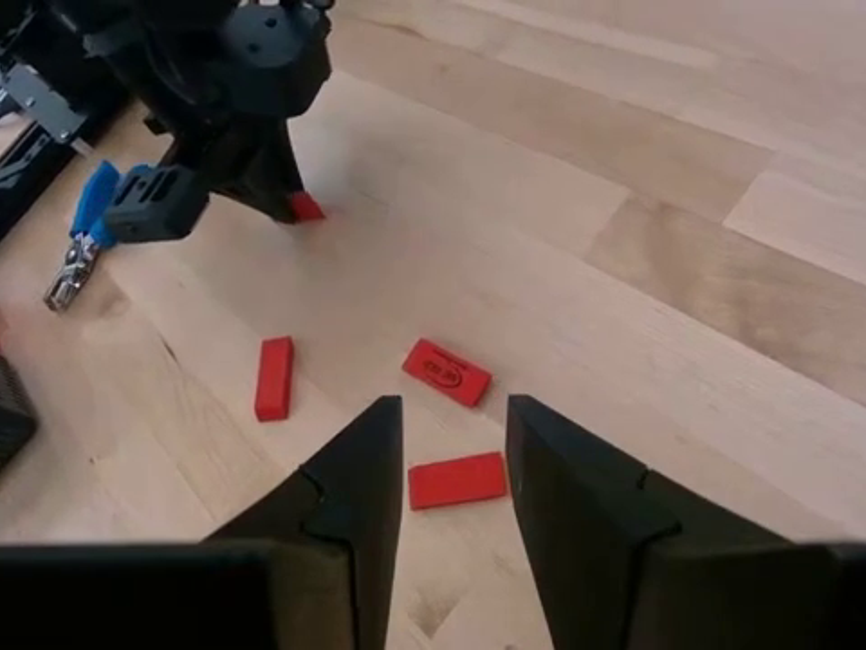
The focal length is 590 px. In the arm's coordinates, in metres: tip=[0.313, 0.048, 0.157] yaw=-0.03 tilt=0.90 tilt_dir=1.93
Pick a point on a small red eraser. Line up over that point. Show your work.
Small red eraser: pixel (466, 479)
Spot straight below the gripper: (606, 526)
Gap right in the picture ≈ -0.060 m
Gap up in the picture ≈ 0.023 m
Picture right, in the arm's axes = (cos(yaw), sin(yaw)) = (cos(-0.03), sin(-0.03)) = (1.000, -0.030)
Picture up, in the arm's axes = (-sin(yaw), cos(yaw)) = (0.030, 1.000)
Move = gap right · picture right + gap up · picture up = -0.060 · (1.000, -0.030) + 0.023 · (0.030, 1.000) = (-0.059, 0.025) m
New position = tip + move = (0.313, 0.048) + (-0.059, 0.025) = (0.254, 0.073) m
Length of the move = √((-0.059)² + 0.025²) = 0.064 m
Lined up before the move (within 0.02 m)? 0.064 ≥ 0.02, so no
